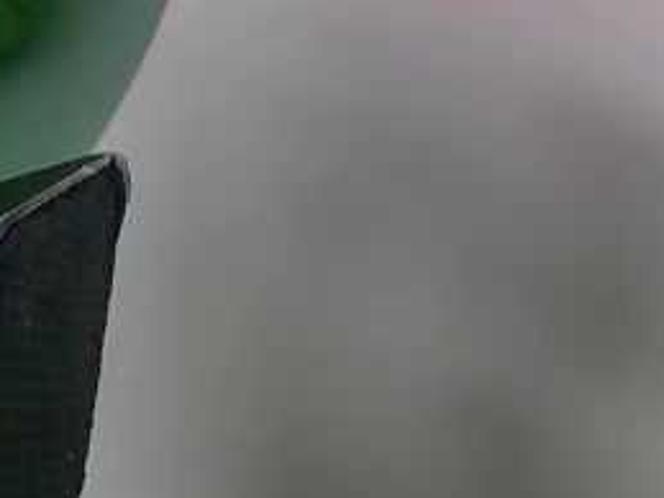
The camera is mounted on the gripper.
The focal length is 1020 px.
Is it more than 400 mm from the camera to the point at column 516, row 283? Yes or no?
No
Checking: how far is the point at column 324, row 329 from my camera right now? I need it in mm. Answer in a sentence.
Relative to the camera, the point at column 324, row 329 sits at a depth of 171 mm.
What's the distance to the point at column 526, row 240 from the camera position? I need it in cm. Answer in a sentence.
The point at column 526, row 240 is at a depth of 18.1 cm.
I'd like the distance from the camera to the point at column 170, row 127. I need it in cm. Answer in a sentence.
The z-distance from the camera to the point at column 170, row 127 is 18.4 cm.
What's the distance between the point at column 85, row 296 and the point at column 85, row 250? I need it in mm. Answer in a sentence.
The point at column 85, row 296 and the point at column 85, row 250 sit about 4 mm from each other.
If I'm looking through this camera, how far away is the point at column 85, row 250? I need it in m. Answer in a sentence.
The camera is separated from the point at column 85, row 250 by 0.091 m.
